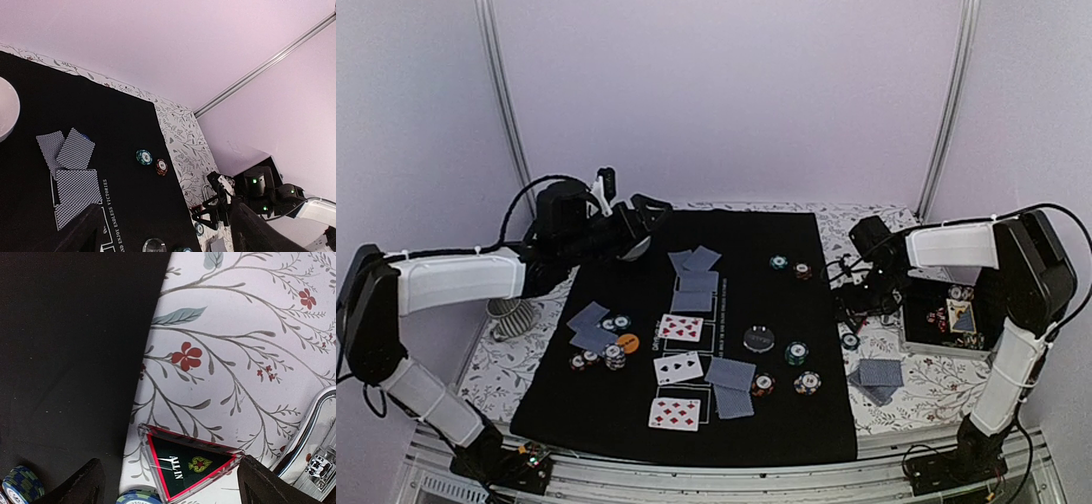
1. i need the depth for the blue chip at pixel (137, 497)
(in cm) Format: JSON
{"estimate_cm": 10.6}
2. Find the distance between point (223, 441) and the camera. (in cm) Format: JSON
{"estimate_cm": 10.2}
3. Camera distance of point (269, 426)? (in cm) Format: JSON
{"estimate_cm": 9.8}
